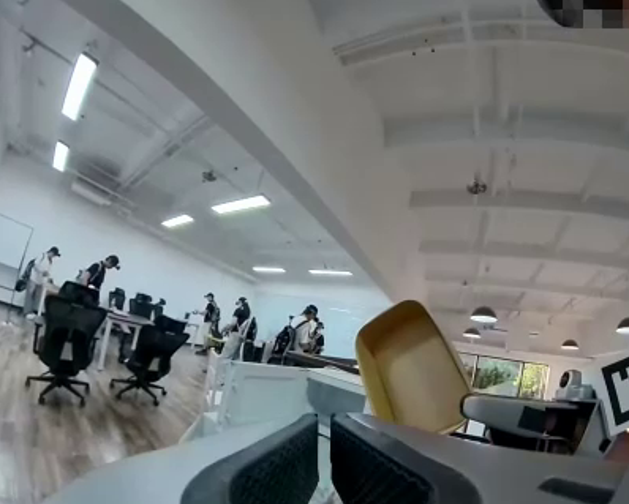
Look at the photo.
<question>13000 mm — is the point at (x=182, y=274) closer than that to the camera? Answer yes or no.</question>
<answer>Yes</answer>
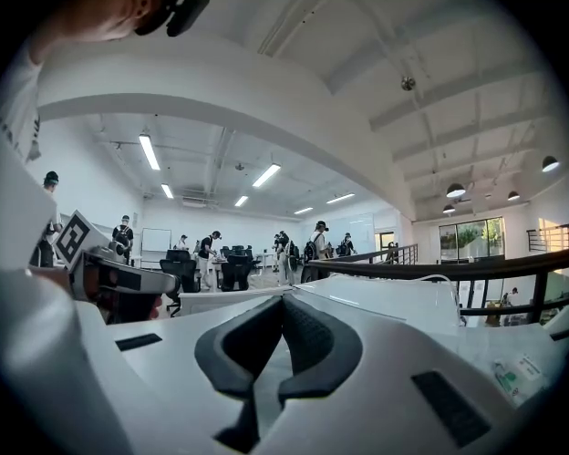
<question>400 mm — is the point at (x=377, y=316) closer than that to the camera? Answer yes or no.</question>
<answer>Yes</answer>
